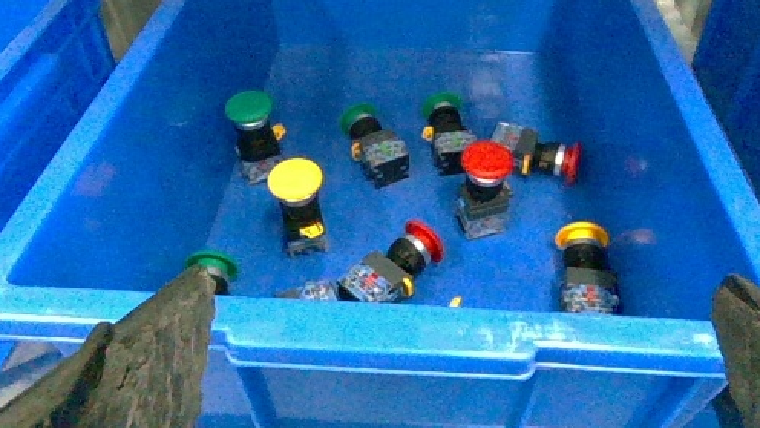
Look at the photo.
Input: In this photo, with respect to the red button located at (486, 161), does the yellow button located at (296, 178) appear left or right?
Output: left
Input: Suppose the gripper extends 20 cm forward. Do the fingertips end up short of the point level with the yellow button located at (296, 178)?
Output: yes
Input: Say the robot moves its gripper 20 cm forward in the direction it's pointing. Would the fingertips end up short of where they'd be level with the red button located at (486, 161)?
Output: yes
